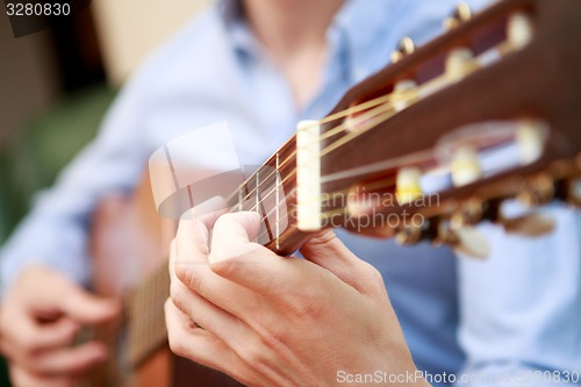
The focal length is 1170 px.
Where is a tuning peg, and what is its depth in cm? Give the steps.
Location: (529, 224)
Edge pixels: (502, 224), (554, 223)
Size in pixels = √((554 - 502)² + (224 - 223)²) = 52 px
Physical size ≈ 2.0 cm
Distance from the camera = focal length × physical size / size in pixels = 1170 × 2.0 / 52 = 45.0 cm
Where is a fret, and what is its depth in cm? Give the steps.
Location: (278, 200)
Edge pixels: (277, 249), (278, 152)
Size in pixels = √((278 - 277)² + (249 - 152)²) = 97 px
Physical size ≈ 4.6 cm
Distance from the camera = focal length × physical size / size in pixels = 1170 × 4.6 / 97 = 55.5 cm
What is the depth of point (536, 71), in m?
0.437
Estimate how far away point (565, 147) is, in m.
0.427
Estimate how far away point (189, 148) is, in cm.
60.0
